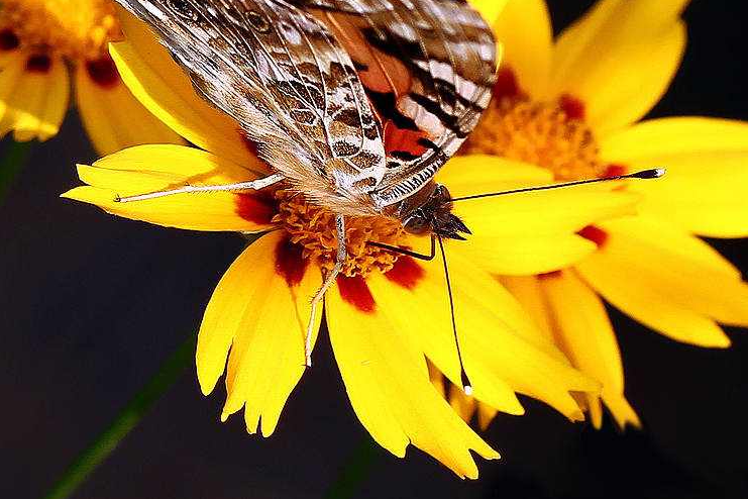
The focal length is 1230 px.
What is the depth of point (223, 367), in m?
0.086
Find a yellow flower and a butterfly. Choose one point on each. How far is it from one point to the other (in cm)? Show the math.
Yellow flower: at (371, 277), depth ~ 9.6 cm
Butterfly: at (325, 78), depth ~ 8.5 cm
Gap in the image plane ~ 1.5 cm
Depth gap = 9.6 - 8.5 = 1.1 cm
Total distance = sqrt(gap in the image plane**2 + depth gap**2) = sqrt(1.5**2 + 1.1**2) = 1.9 cm
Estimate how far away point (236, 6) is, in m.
0.082
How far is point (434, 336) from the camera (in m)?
0.094
